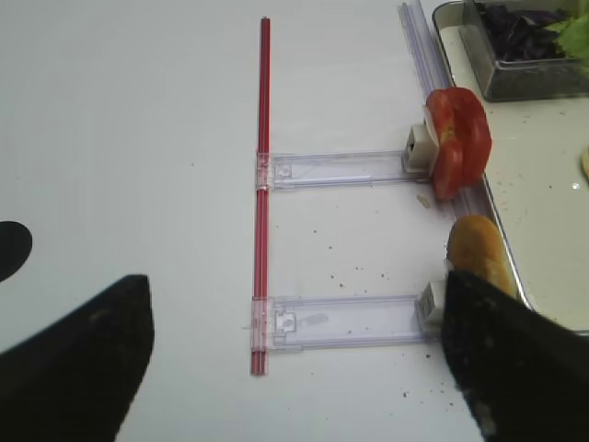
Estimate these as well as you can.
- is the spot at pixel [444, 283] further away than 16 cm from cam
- yes
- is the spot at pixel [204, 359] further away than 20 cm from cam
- yes
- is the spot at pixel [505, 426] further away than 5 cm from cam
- yes
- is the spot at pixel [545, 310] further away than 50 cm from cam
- no
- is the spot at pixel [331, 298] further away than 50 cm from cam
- no
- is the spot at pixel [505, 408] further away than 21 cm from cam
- no
